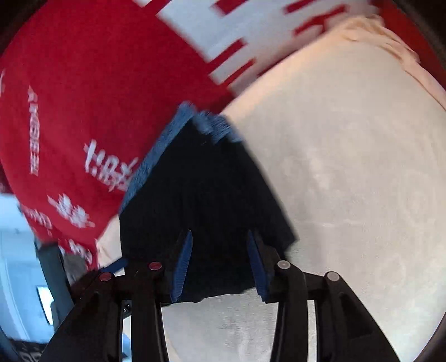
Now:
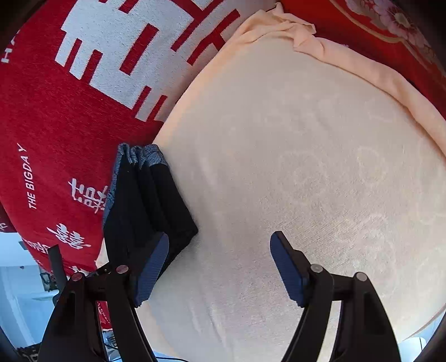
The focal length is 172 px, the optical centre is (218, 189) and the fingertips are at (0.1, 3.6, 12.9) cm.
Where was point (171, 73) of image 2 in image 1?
[272, 35]
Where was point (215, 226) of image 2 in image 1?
[320, 240]
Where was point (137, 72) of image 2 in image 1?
[236, 16]
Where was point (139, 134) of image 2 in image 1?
[204, 100]
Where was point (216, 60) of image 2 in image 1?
[319, 43]
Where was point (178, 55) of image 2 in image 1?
[285, 20]
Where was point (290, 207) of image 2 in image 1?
[411, 232]
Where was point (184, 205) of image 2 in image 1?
[276, 204]
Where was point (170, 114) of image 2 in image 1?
[248, 87]
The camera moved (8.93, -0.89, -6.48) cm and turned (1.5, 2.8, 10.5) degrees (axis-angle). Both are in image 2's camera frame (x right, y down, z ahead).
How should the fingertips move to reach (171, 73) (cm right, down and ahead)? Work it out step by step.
In image 1: (272, 35)
Lens distortion: too large to triangulate
Depth by eye ≈ 19.2 cm
Right of the camera ≈ -6.6 cm
Down from the camera ≈ -16.2 cm
From the fingertips = (right, down, depth) − fingertips = (-6.6, -16.2, 19.2) − (0.1, 3.6, 12.9) = (-6.7, -19.8, 6.3) cm
Would the fingertips close on that exact spot? no
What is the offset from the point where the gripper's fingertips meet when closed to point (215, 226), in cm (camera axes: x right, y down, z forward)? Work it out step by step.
In image 1: (320, 240)
Lens distortion: too large to triangulate
Depth by eye ≈ 19.1 cm
Right of the camera = (x − centre x) × depth / focal length = (215 − 218) × 19.1 / 172 = -0.3 cm
Down from the camera = (y − centre y) × depth / focal length = (226 − 189) × 19.1 / 172 = 4.1 cm
From the fingertips = (right, down, depth) − fingertips = (-0.3, 4.1, 19.1) − (0.1, 3.6, 12.9) = (-0.4, 0.5, 6.2) cm
Would the fingertips close on that exact spot? no
